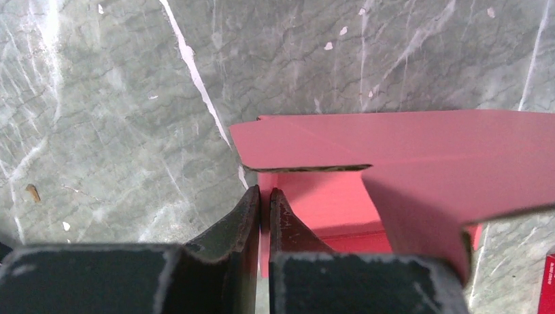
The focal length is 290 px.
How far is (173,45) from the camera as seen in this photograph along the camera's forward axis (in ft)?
0.475

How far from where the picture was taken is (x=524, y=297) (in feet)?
0.736

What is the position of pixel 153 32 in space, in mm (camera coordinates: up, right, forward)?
(60, -60, 142)

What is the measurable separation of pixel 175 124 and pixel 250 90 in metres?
0.043

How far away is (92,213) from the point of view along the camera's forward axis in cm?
16.2

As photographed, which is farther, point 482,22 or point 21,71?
point 482,22

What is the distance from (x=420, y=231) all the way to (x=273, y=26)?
0.120 m

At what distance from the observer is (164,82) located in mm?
149

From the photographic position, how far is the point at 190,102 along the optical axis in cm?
15.3

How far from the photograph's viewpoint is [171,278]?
0.104 ft

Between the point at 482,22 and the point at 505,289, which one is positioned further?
the point at 505,289

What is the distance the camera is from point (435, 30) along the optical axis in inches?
6.27

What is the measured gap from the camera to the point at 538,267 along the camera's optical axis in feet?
0.713

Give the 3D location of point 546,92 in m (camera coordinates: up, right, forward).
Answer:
(0.040, 0.166, 0.178)

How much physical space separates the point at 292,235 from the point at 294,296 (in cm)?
5.6

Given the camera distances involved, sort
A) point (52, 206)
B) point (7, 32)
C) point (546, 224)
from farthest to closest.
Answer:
point (546, 224)
point (52, 206)
point (7, 32)

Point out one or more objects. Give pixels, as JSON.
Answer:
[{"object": "box", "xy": [413, 158]}]

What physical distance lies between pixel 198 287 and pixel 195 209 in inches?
5.38
